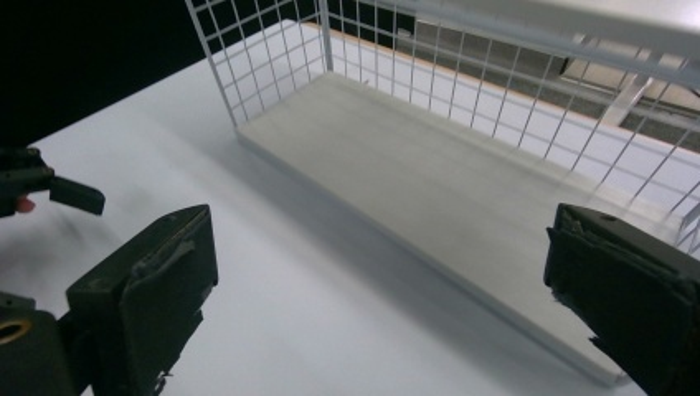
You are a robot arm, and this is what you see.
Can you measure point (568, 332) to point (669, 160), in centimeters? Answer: 23.8 cm
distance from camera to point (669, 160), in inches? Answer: 13.6 in
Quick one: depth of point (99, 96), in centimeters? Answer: 71.0 cm
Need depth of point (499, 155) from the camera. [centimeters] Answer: 34.0 cm
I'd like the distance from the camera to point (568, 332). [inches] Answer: 9.0 in
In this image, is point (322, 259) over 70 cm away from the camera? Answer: no
